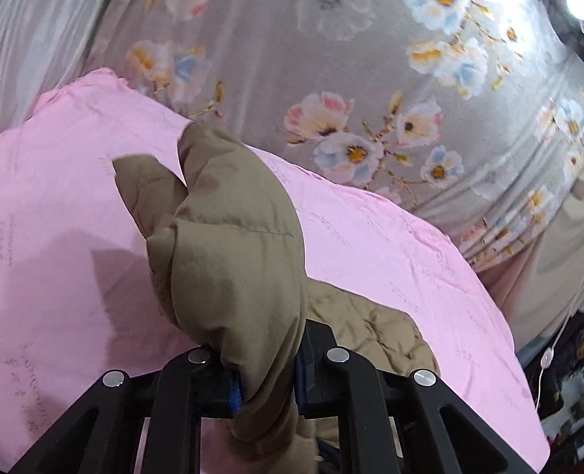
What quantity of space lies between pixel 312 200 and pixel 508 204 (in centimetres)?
80.4

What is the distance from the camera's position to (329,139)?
83.5cm

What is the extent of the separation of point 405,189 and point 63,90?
1.110 metres

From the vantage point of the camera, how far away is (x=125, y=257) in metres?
0.337

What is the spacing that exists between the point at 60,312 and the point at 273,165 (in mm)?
654

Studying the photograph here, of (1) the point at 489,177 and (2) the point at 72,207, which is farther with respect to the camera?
(1) the point at 489,177

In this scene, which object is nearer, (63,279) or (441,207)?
(63,279)

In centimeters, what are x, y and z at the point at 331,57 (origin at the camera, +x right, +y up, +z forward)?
(11.5, 48.4, 65.3)

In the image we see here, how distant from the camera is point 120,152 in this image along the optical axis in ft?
1.629

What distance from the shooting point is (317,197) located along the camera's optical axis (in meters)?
0.776

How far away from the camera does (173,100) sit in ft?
2.428

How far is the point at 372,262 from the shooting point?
2.215 feet

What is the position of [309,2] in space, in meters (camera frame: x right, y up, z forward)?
(0.059, 0.609, 0.547)

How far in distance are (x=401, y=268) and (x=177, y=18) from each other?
93.3cm

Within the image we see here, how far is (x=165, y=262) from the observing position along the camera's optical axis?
7.4 centimetres

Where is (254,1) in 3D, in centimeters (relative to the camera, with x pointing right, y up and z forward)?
(-8.5, 61.7, 54.4)

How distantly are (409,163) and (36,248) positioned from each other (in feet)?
3.232

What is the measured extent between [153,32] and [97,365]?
841mm

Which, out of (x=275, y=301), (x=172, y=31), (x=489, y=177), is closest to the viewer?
(x=275, y=301)

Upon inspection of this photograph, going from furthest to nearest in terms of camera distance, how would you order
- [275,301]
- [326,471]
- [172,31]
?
1. [172,31]
2. [326,471]
3. [275,301]

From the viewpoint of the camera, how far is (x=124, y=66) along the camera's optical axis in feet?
2.129

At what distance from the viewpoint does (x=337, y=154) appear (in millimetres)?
872
